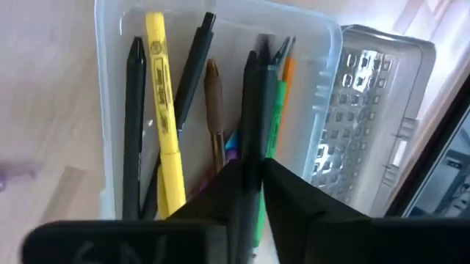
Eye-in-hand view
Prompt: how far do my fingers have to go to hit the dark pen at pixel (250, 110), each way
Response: Left: 0.1 in, up: 1.1 in and forward: 0.3 in.

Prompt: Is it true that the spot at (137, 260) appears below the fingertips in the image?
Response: Yes.

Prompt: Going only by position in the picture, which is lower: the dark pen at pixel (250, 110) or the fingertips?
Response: The fingertips.

